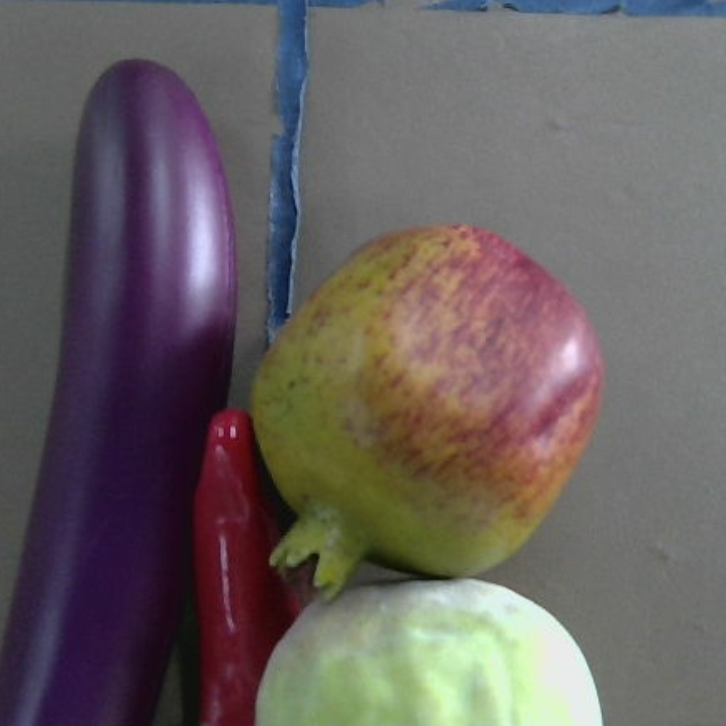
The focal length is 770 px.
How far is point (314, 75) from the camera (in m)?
0.232
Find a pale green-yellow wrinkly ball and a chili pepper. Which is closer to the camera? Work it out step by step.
Pale green-yellow wrinkly ball: pixel (415, 652), depth ≈ 14.5 cm
Chili pepper: pixel (246, 602), depth ≈ 17.2 cm
Depths: 14.5 < 17.2
Closer: pale green-yellow wrinkly ball
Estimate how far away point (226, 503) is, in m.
0.170
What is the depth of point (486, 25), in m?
0.236
